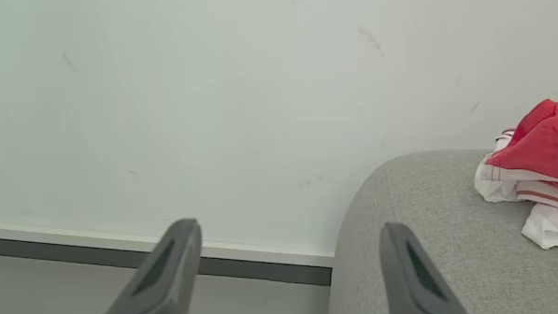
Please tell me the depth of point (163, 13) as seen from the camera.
Somewhere near 63.9 cm.
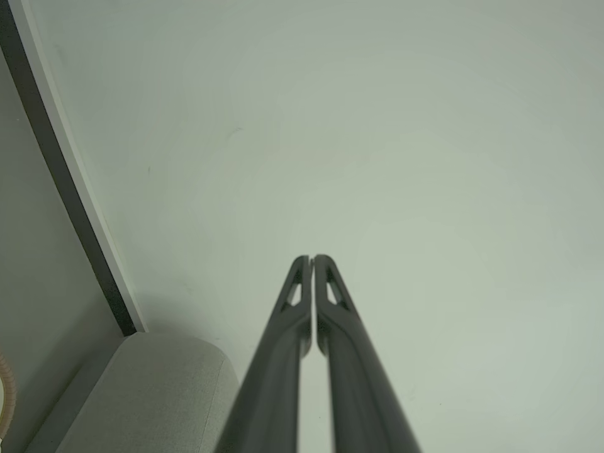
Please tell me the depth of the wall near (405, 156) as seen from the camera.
Somewhere near 58.3 cm.
